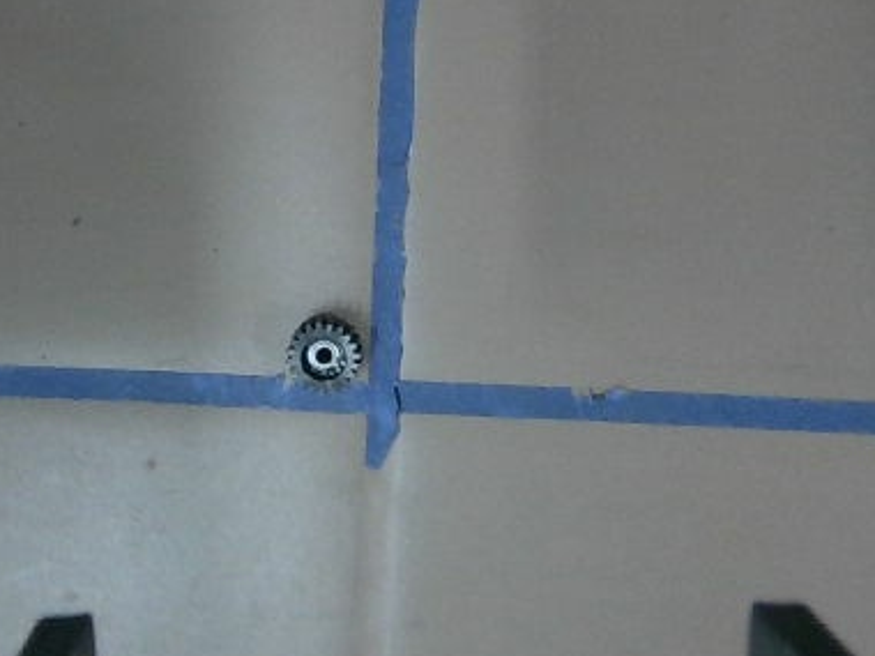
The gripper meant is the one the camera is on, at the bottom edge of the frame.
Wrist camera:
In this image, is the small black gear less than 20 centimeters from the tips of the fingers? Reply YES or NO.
YES.

